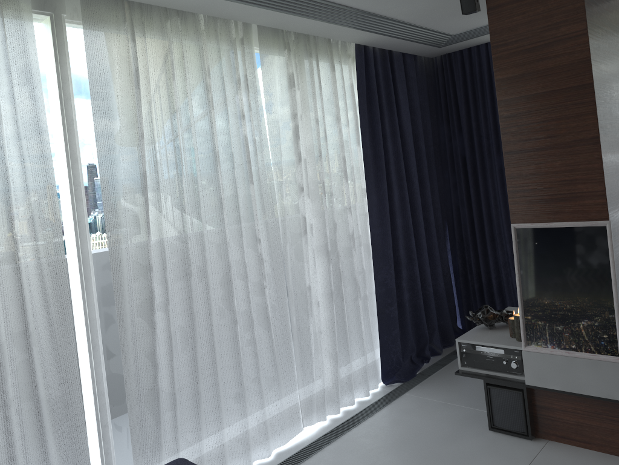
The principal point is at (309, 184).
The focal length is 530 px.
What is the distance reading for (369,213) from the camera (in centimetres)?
398

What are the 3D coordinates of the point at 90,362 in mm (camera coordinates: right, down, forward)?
(-1037, 844, 2534)

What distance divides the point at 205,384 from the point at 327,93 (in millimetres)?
2064

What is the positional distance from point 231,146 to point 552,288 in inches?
75.7

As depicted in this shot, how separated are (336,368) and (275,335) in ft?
1.91

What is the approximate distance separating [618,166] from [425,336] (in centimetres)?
211

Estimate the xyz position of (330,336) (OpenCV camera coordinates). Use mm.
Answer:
(140, 1013, 3574)

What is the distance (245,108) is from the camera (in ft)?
10.5

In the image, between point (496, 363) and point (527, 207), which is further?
point (496, 363)

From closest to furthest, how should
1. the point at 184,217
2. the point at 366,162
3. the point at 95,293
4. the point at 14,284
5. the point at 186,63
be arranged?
the point at 14,284, the point at 95,293, the point at 184,217, the point at 186,63, the point at 366,162

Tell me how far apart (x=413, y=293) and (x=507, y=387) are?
51.9 inches

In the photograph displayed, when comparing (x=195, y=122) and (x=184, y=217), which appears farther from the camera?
(x=195, y=122)

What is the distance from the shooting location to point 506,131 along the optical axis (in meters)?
2.98

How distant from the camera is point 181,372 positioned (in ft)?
9.07

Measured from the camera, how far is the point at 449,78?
15.3ft

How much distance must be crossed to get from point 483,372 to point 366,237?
1237 mm

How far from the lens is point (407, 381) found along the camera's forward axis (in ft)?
13.1

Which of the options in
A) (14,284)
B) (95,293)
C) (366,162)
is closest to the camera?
(14,284)

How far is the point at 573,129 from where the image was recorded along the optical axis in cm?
274

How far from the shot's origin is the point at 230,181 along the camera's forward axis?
10.1 ft

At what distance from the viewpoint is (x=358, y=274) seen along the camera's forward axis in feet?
12.4

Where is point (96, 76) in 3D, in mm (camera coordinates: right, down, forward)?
(-1011, -512, 2533)

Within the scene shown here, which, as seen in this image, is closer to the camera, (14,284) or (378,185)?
(14,284)
